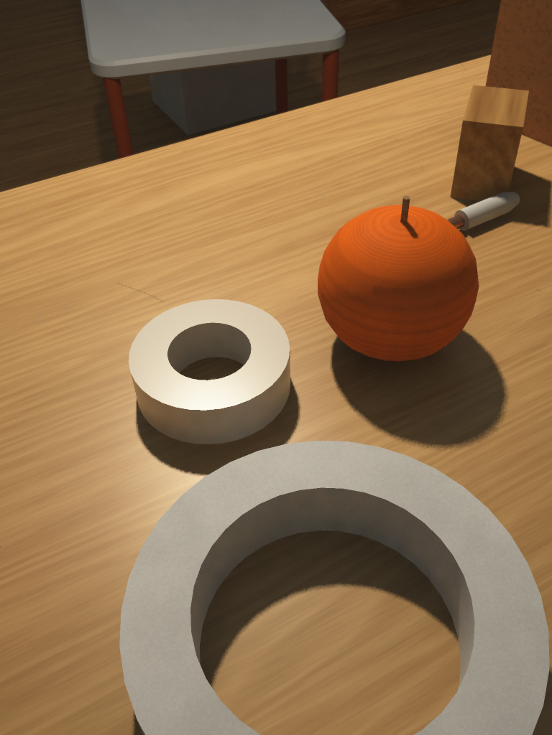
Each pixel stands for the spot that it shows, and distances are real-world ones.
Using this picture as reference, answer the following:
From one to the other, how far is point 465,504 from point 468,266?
93 mm

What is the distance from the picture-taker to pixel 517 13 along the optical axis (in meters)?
0.393

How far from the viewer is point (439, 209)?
37.3cm

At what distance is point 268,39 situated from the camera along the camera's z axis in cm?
120.3

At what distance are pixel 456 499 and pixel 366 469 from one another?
2.9 cm

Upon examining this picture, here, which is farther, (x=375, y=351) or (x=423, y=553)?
(x=375, y=351)

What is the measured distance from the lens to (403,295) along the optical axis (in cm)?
25.3

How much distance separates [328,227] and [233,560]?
0.195 meters

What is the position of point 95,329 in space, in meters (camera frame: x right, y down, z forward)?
(-0.079, -0.017, 0.313)

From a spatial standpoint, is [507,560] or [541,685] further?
[507,560]

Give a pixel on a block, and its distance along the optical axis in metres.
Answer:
(489, 142), 0.354 metres

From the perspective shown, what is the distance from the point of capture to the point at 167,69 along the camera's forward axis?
1181mm

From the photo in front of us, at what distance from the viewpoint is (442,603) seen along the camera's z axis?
0.218 meters

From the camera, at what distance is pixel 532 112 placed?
1.360 feet

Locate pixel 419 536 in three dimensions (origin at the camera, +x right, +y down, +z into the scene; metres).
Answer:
(0.043, 0.051, 0.217)

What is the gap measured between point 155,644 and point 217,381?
3.97 inches

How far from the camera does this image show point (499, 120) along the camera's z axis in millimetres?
349

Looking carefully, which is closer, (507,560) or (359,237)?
(507,560)
